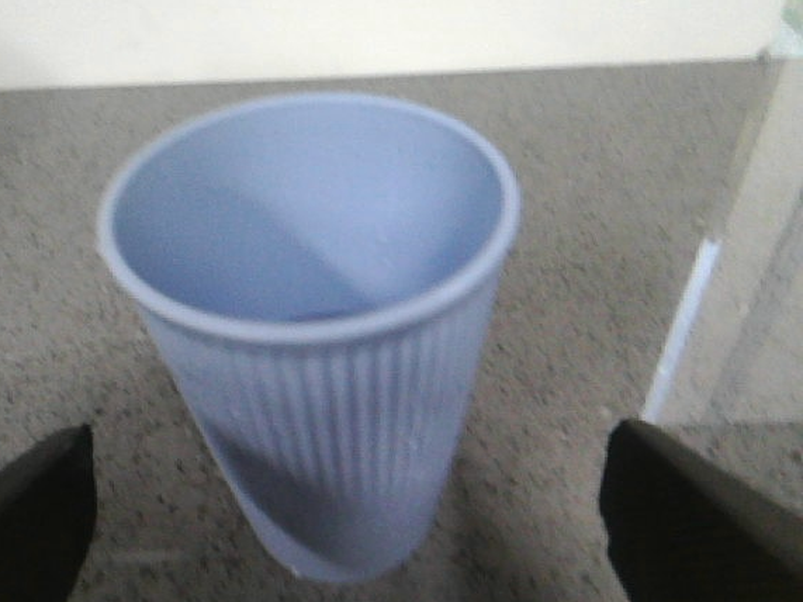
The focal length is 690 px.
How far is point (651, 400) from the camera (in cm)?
23.0
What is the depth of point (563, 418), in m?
0.225
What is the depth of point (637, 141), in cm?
35.6
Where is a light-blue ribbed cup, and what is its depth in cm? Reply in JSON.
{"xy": [307, 245], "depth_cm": 18.6}
